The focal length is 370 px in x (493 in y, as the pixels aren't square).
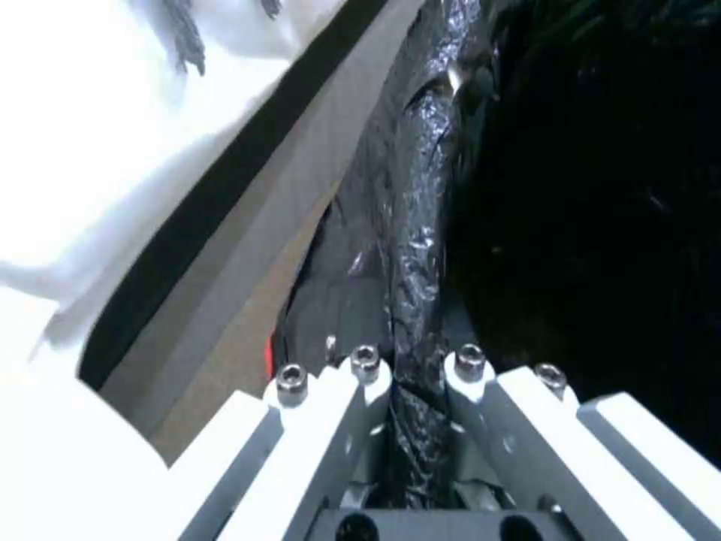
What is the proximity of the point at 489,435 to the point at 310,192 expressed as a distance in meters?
0.587

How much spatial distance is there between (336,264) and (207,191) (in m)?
0.294

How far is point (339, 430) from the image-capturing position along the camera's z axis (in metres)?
0.075

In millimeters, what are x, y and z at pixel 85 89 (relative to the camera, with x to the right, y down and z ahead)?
(-153, -76, 202)

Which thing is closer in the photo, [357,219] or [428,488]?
[428,488]

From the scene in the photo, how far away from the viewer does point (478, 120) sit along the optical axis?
0.124 m

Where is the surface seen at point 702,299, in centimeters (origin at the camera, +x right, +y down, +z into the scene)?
(17.4, 1.1, 18.3)

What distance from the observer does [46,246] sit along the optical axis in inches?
7.76

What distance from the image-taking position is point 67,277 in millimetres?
213

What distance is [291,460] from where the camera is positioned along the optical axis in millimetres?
67

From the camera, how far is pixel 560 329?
0.232 metres

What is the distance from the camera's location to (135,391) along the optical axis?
43.4 centimetres

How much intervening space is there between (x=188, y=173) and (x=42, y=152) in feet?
0.385

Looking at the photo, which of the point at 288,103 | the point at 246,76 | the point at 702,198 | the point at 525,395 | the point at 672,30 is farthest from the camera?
the point at 288,103

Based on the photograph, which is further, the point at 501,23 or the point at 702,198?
the point at 702,198

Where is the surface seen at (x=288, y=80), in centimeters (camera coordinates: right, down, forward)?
(-8.7, -17.6, 45.2)

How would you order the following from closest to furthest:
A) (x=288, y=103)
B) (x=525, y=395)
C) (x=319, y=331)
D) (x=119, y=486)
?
(x=525, y=395), (x=319, y=331), (x=119, y=486), (x=288, y=103)

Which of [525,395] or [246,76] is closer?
[525,395]

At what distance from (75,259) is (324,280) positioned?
178 mm

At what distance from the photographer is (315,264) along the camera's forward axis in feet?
0.452

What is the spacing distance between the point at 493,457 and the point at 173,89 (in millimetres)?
256

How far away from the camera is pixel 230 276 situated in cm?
52.4
